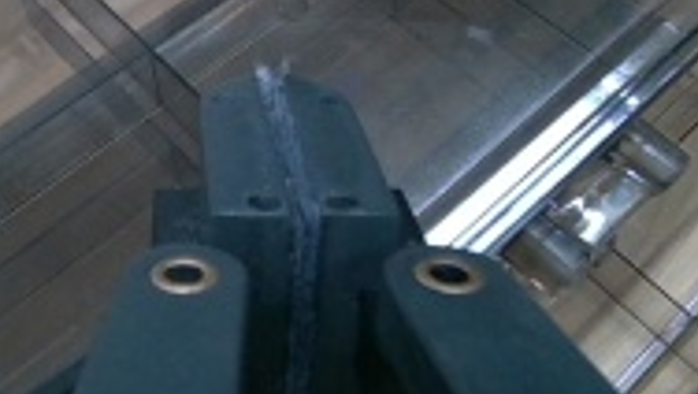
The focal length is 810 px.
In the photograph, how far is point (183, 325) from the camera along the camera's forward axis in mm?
65

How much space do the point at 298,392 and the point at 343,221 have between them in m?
0.019

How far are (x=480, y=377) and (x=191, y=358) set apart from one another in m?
0.021

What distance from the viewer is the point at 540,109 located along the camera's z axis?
12.7 cm

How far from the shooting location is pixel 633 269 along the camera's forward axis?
0.231m

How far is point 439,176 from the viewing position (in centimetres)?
12.1

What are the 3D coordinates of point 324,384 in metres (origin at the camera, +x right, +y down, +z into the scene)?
(-0.003, 0.019, 0.087)

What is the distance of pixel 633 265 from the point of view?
232 millimetres

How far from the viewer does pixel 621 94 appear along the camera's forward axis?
13.0 centimetres

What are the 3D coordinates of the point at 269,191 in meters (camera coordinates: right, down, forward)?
(-0.008, -0.001, 0.084)

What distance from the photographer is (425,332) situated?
68 millimetres

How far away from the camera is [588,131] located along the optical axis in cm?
12.7

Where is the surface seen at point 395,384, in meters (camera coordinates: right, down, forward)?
(0.004, 0.017, 0.077)

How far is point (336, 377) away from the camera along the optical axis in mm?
87
